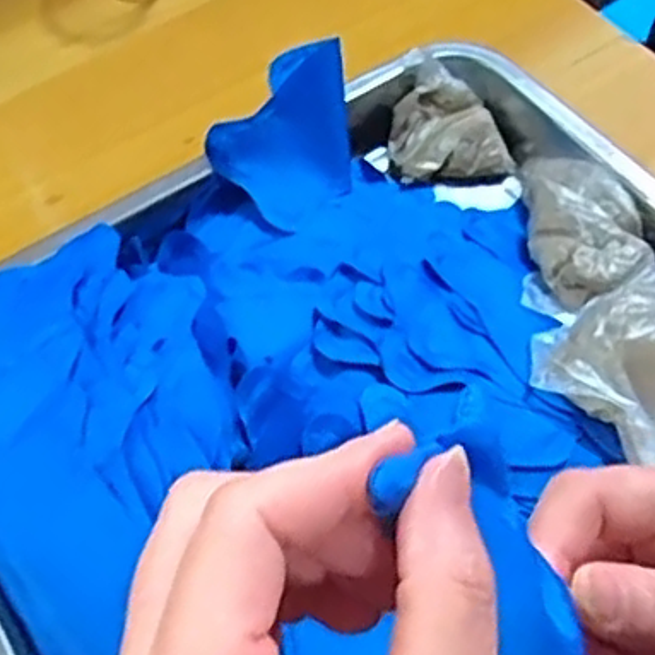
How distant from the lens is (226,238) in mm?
466

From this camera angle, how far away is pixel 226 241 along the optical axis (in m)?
0.46

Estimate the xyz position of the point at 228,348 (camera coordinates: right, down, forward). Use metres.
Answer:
(-0.042, 0.008, 0.417)

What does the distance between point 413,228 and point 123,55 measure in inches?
9.43

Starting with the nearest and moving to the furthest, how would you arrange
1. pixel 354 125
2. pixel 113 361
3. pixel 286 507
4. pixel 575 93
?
pixel 286 507, pixel 113 361, pixel 354 125, pixel 575 93

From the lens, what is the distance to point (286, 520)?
0.18 m

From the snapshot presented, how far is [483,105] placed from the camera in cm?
52.6

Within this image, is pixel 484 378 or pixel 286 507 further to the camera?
pixel 484 378

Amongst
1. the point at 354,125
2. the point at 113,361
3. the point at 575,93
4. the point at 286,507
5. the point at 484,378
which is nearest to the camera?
the point at 286,507

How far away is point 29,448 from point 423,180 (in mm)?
250

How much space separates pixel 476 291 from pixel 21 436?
21.0 cm

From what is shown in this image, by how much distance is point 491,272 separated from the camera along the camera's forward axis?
0.47 m

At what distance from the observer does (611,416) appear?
41.8cm

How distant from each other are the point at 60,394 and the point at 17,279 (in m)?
0.08

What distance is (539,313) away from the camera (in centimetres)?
45.1

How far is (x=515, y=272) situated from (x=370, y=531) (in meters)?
0.29

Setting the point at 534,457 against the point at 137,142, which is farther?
the point at 137,142

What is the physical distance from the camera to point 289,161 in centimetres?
48.4

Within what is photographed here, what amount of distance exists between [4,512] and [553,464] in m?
0.22

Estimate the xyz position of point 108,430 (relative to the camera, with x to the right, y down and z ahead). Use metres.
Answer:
(-0.082, 0.038, 0.368)

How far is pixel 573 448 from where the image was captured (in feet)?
1.36

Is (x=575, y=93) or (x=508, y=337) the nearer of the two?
(x=508, y=337)

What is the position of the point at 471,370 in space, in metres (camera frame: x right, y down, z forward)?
(0.062, 0.018, 0.427)
